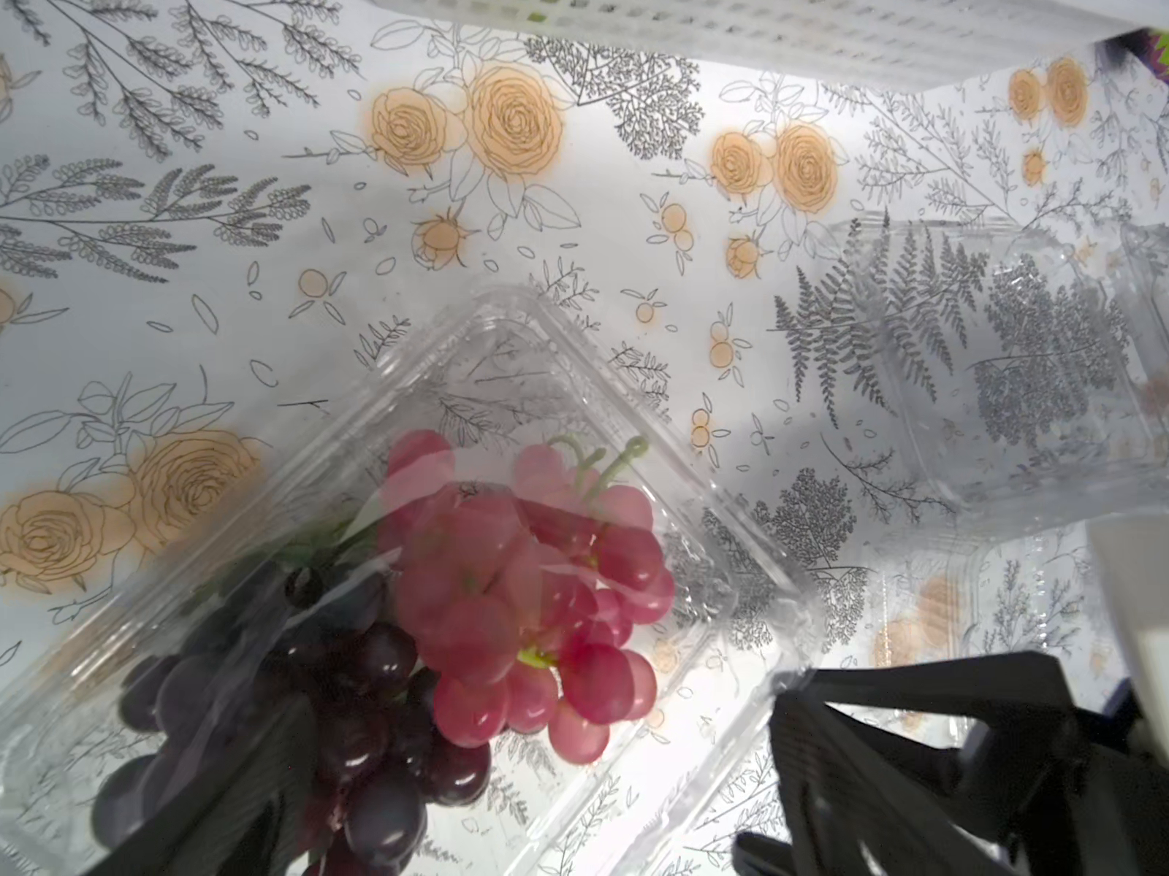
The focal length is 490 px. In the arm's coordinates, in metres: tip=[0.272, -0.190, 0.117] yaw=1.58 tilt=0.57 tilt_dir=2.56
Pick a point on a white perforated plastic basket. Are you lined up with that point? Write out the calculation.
White perforated plastic basket: at (887, 44)
Going straight down, the gripper lands at: (447, 574)
Offset right in the picture ~ 0.161 m
Offset up in the picture ~ 0.193 m
Picture right, in the arm's axes = (cos(yaw), sin(yaw)) = (cos(1.58), sin(1.58)) = (-0.009, 1.000)
Picture up, in the arm's axes = (-sin(yaw), cos(yaw)) = (-1.000, -0.009)
Move = offset right * picture right + offset up * picture up = 0.161 * (-0.009, 1.000) + 0.193 * (-1.000, -0.009) = (-0.194, 0.159) m
New position = tip + move = (0.272, -0.190) + (-0.194, 0.159) = (0.078, -0.031) m
Length of the move = sqrt((-0.194)**2 + 0.159**2) = 0.251 m
Lined up (within 0.02 m)? 0.251 >= 0.02, so no
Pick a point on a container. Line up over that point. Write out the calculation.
Container: at (497, 381)
Going straight down, the gripper lands at: (447, 574)
Offset right in the picture ~ 0.019 m
Offset up in the picture ~ 0.070 m
Picture right, in the arm's axes = (cos(yaw), sin(yaw)) = (cos(1.58), sin(1.58)) = (-0.009, 1.000)
Picture up, in the arm's axes = (-sin(yaw), cos(yaw)) = (-1.000, -0.009)
Move = offset right * picture right + offset up * picture up = 0.019 * (-0.009, 1.000) + 0.070 * (-1.000, -0.009) = (-0.070, 0.018) m
New position = tip + move = (0.272, -0.190) + (-0.070, 0.018) = (0.202, -0.172) m
Length of the move = sqrt((-0.070)**2 + 0.018**2) = 0.072 m
Lined up already (within 0.02 m)? 0.072 >= 0.02, so no
